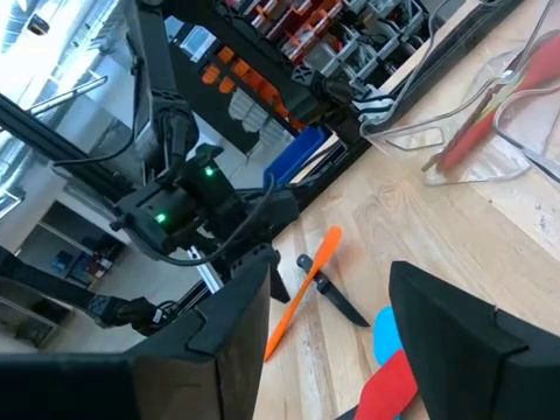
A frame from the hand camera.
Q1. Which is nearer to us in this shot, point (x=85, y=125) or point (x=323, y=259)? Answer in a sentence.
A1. Point (x=323, y=259) sits closer.

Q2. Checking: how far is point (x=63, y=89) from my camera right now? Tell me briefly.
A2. About 4.28 meters.

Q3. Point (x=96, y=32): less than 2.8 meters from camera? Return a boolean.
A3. False

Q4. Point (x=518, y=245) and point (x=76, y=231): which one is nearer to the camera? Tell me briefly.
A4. Going with point (x=518, y=245).

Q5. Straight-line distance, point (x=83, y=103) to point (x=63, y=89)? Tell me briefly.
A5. Looks like 0.37 meters.

